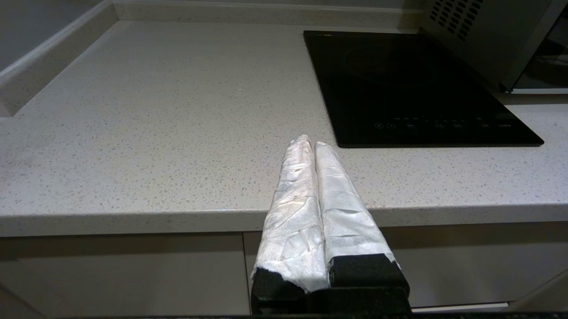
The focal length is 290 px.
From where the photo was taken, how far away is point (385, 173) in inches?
14.65

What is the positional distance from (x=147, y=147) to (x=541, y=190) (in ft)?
1.682

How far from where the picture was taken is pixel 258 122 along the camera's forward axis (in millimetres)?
440

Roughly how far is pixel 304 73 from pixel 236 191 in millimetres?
318

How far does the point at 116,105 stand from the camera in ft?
1.509

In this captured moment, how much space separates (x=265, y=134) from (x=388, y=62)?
0.349 metres

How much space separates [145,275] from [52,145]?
218mm

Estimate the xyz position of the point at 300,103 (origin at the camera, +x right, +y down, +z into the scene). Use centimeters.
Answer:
(2.6, -10.1, 48.4)

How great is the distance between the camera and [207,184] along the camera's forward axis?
34.8 centimetres

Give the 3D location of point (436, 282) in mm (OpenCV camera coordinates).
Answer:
(251, 197, 473)

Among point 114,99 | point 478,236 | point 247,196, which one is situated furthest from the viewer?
point 114,99

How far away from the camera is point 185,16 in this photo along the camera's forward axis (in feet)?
2.437

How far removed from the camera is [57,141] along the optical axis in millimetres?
393

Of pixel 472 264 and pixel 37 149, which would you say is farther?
pixel 472 264

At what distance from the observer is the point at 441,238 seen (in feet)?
1.270

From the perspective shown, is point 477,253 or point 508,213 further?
point 477,253

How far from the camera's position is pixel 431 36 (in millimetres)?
708
